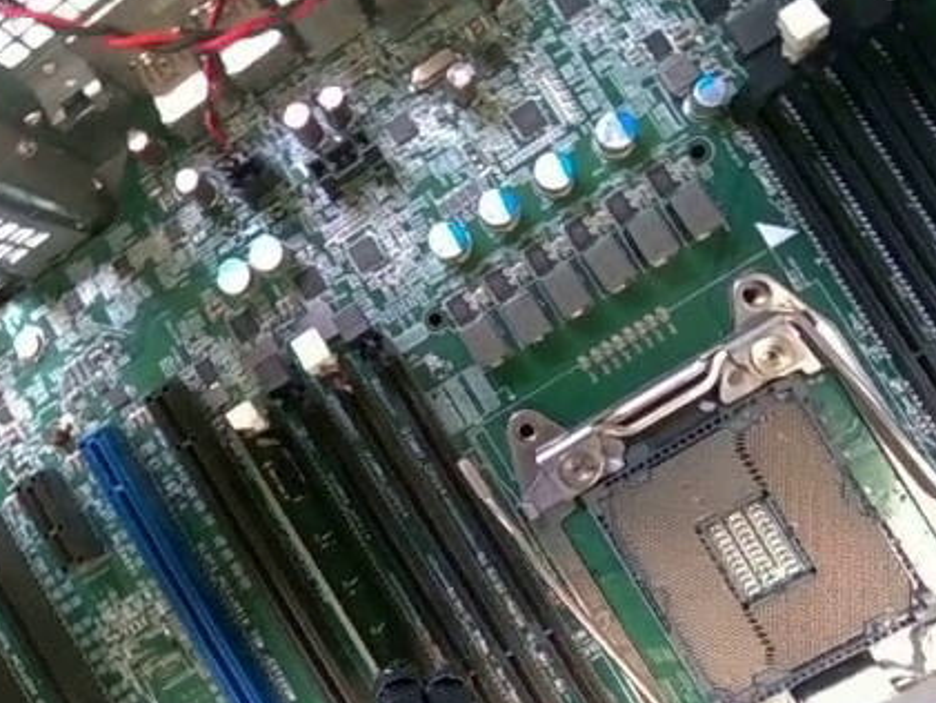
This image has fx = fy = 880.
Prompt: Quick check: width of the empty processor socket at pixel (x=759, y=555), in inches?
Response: 1.9

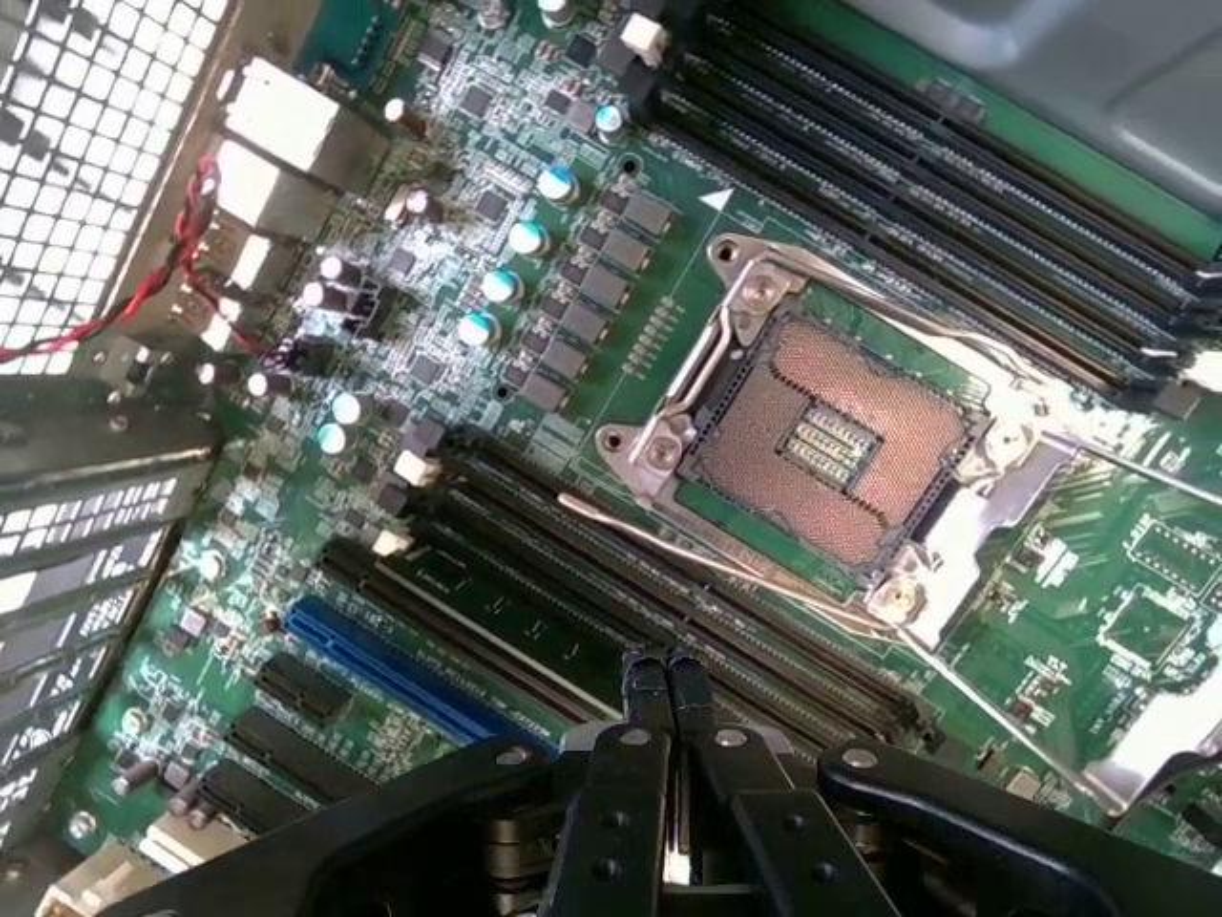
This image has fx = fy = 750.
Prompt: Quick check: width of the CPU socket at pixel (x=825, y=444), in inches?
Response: 2.4

